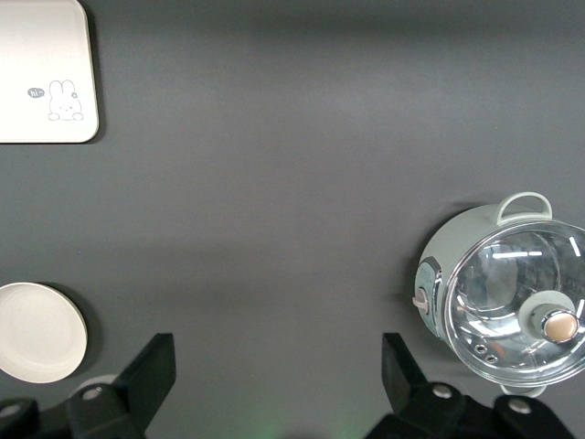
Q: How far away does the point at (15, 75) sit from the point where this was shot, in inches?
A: 22 inches from the camera.
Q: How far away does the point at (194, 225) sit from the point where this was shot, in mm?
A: Maybe 604 millimeters.
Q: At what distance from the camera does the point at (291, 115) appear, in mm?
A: The depth is 560 millimeters.
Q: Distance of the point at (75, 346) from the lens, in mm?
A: Its depth is about 650 millimeters.
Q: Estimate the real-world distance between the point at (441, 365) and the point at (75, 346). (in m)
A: It's about 0.67 meters.
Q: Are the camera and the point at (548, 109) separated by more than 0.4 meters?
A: Yes
